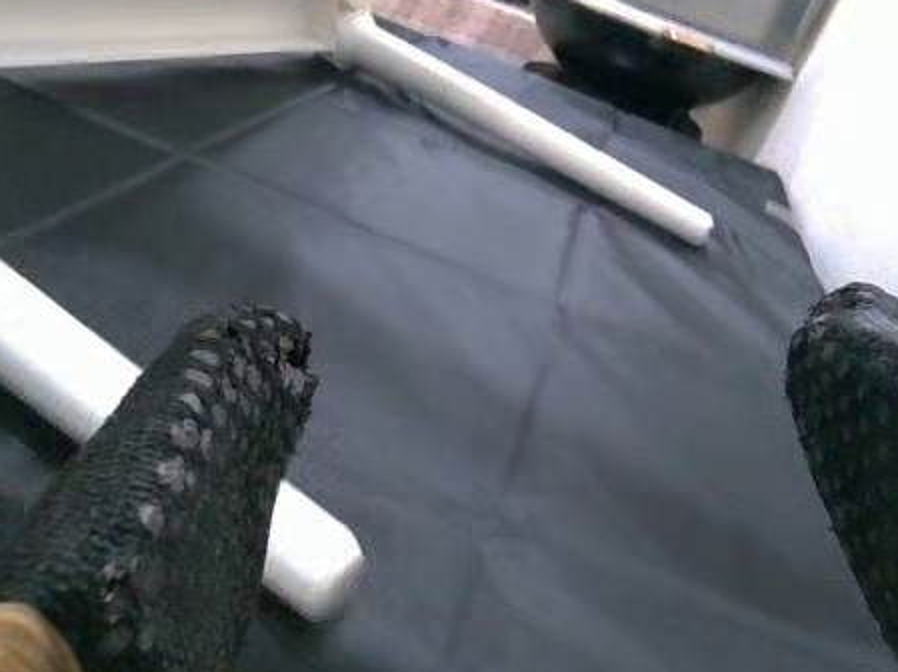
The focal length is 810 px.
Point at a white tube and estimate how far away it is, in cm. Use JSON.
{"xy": [367, 47], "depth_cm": 72.2}
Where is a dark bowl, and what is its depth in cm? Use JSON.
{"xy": [629, 53], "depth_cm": 107.5}
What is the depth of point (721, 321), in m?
0.567
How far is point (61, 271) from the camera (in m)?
0.364
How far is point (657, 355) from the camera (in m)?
0.492
